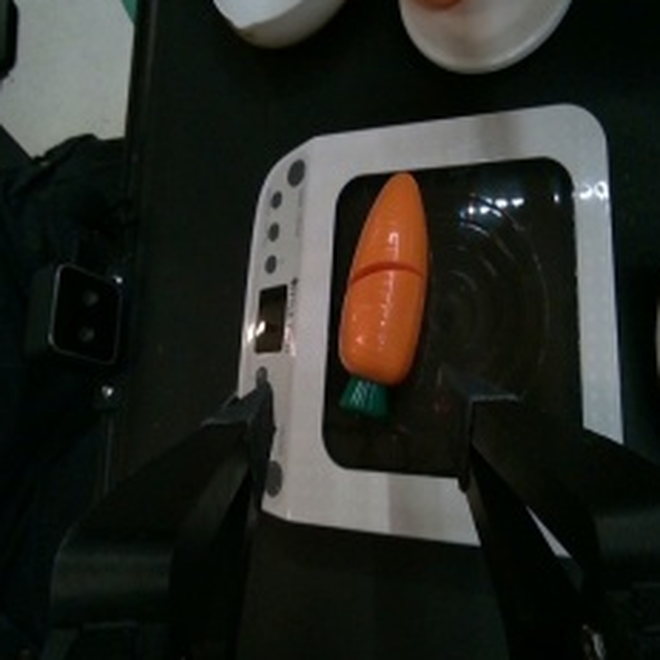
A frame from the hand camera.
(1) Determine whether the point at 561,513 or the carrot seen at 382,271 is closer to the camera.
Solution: the point at 561,513
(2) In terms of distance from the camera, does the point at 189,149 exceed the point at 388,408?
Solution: yes
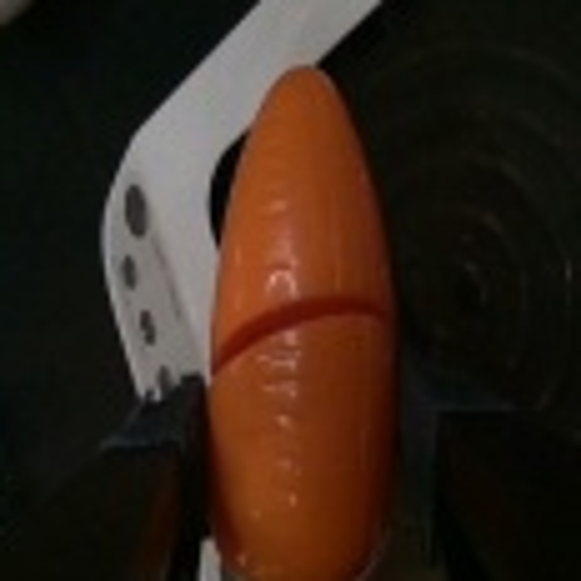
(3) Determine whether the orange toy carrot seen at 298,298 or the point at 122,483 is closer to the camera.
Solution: the point at 122,483
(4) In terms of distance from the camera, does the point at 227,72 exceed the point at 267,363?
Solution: yes
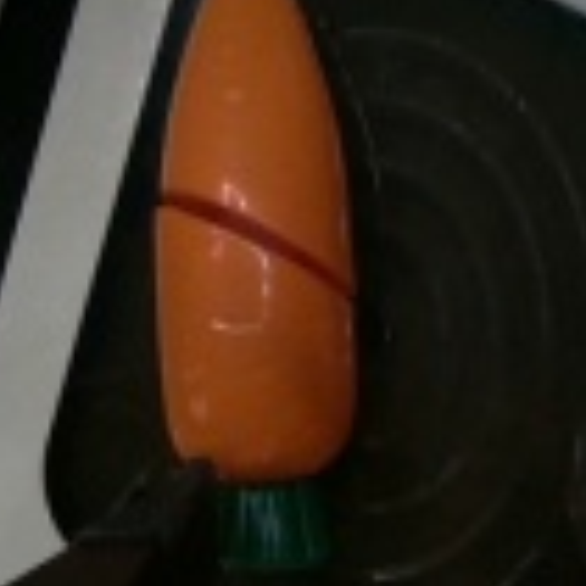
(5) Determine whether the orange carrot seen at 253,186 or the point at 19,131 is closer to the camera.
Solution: the orange carrot seen at 253,186
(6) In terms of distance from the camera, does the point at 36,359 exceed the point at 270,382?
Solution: yes
